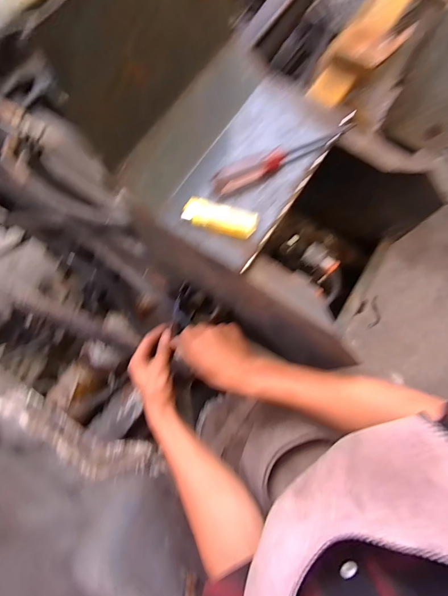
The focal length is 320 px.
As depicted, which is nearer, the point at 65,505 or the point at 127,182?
the point at 127,182

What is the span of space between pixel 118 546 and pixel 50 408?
0.437 metres

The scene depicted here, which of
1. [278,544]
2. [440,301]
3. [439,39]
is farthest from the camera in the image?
[440,301]

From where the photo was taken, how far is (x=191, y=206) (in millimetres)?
357

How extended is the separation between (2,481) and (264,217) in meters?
0.486

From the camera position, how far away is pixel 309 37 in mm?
1032

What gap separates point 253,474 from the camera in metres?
0.470

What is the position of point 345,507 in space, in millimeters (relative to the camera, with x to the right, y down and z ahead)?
(109, 189, 292)

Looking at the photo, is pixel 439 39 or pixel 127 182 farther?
pixel 439 39

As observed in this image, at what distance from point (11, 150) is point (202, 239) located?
51.2 cm

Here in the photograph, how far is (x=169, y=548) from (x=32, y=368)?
798 mm

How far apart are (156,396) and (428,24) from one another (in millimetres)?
1417

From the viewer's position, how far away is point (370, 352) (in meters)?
1.524

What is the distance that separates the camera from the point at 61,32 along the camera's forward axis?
23.5 centimetres

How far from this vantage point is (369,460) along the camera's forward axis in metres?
0.294

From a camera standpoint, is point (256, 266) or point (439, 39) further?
point (439, 39)

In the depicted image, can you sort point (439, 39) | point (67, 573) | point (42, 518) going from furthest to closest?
point (439, 39), point (42, 518), point (67, 573)

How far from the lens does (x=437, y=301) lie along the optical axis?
1590mm

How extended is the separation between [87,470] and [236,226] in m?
0.647

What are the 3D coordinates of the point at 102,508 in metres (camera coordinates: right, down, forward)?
(-0.197, 0.340, 0.523)

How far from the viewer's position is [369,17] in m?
0.841

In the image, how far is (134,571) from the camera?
393mm

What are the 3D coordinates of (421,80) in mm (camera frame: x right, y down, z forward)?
(721, -794, 1185)
